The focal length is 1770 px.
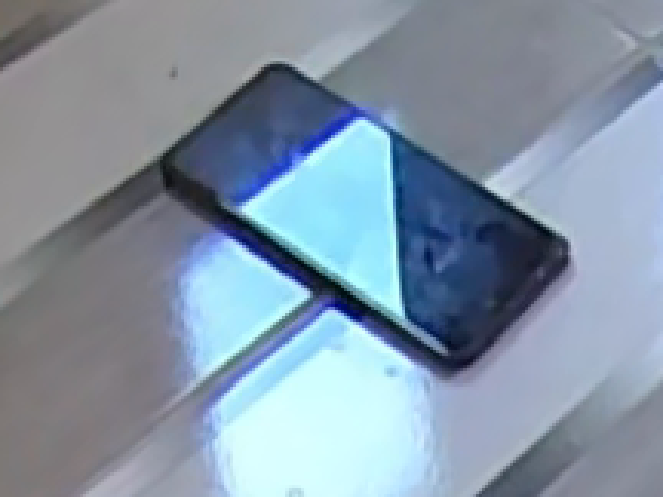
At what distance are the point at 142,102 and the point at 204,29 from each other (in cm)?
4.3

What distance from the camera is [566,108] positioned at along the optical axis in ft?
2.489

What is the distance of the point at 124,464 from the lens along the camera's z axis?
0.663 m

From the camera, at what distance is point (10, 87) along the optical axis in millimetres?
791

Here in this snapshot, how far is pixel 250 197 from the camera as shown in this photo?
2.384 ft

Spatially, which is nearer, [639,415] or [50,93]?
[639,415]

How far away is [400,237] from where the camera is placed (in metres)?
0.697

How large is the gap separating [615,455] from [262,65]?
0.253 m

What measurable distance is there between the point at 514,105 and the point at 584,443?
6.80 inches

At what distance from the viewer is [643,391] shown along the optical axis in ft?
2.170

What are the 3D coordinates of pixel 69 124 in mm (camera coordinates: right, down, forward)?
(-113, -54, 787)

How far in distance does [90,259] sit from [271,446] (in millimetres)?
120

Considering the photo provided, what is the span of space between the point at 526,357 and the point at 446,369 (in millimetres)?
31

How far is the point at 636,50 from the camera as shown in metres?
0.778

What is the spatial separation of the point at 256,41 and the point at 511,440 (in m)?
0.243

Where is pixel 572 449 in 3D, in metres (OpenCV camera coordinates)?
(0.088, 0.074, 0.647)

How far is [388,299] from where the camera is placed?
2.257 feet

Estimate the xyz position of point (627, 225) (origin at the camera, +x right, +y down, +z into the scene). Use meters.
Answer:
(0.120, -0.009, 0.713)

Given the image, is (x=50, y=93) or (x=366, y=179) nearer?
(x=366, y=179)

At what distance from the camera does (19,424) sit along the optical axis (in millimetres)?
680

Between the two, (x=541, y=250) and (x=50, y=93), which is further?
(x=50, y=93)
